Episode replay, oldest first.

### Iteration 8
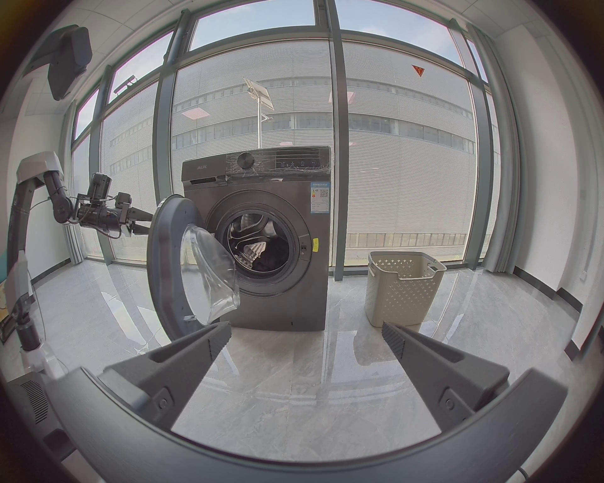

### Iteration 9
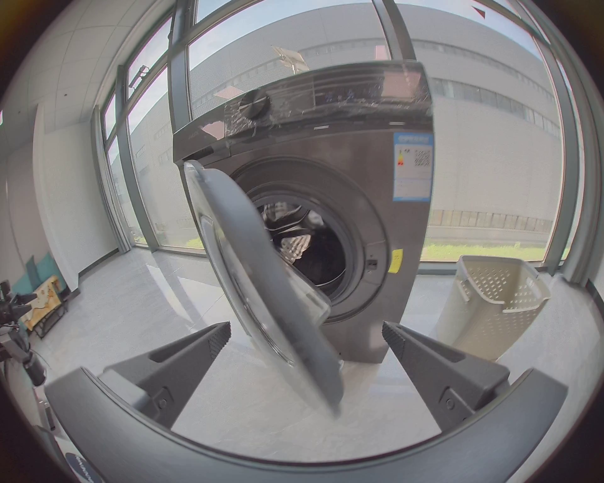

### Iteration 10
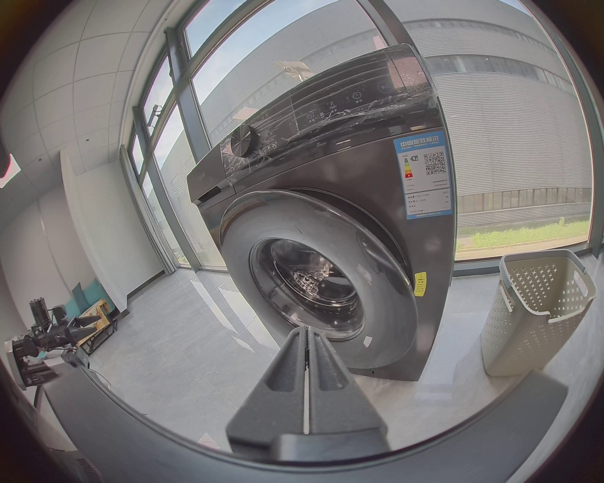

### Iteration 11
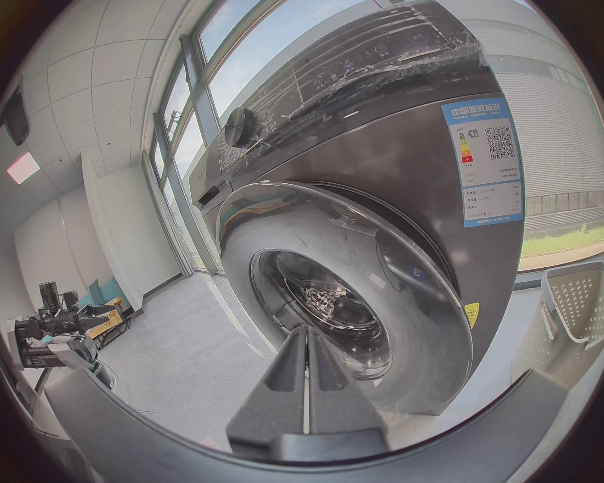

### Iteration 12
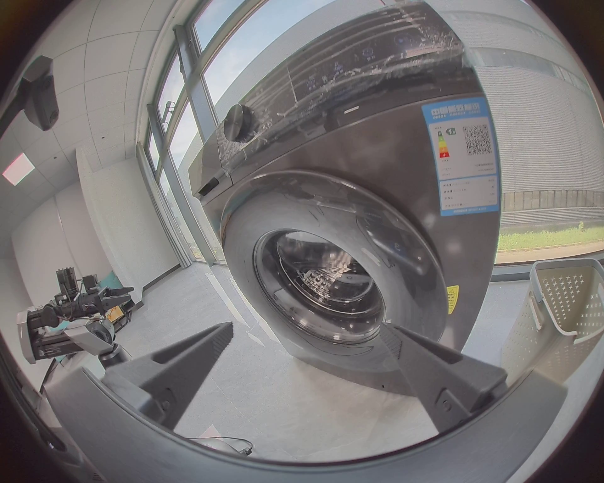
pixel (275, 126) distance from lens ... 17.7 centimeters
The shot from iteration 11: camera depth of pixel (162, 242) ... 271.3 centimeters
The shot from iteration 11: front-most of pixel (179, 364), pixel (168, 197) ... pixel (179, 364)
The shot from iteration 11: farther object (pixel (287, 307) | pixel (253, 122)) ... pixel (287, 307)
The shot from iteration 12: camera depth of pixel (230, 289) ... 146.9 centimeters
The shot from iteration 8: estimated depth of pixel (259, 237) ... 66.6 centimeters
